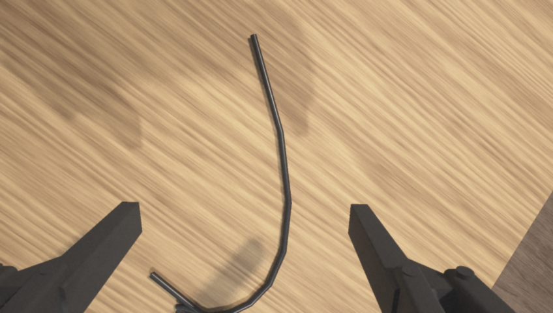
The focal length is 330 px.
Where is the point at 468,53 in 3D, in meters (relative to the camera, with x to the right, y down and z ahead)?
(0.125, -0.067, 0.217)

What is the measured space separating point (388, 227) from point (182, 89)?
15.0 cm

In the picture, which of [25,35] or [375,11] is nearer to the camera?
[25,35]

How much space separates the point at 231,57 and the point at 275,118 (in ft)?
0.144

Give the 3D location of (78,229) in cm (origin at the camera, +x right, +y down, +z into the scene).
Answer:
(-10.8, 4.0, 18.2)

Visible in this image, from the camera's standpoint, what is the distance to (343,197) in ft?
0.666

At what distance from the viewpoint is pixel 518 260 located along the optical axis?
127.6cm

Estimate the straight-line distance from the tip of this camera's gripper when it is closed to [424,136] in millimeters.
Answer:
134

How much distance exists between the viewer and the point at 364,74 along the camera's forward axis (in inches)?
8.12

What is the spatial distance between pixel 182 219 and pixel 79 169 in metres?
0.062

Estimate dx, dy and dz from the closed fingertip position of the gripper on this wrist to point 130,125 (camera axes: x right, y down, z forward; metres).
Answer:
(-0.069, -0.043, 0.047)

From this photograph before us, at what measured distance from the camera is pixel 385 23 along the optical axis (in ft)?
0.685

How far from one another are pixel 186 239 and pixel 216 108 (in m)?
0.077

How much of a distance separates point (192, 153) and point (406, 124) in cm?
13.3

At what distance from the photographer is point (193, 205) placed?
0.190m

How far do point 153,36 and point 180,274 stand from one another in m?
0.136

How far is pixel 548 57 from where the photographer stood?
225mm

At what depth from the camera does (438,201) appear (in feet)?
0.694

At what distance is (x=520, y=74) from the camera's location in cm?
22.2

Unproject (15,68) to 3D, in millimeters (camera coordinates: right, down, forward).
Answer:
(-140, -47, 179)

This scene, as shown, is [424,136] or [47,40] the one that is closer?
[47,40]

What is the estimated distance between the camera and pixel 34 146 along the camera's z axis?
7.06 inches

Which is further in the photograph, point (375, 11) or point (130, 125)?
point (375, 11)

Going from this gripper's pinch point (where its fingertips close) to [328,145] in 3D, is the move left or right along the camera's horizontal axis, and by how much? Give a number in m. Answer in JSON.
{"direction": "right", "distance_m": 0.045}
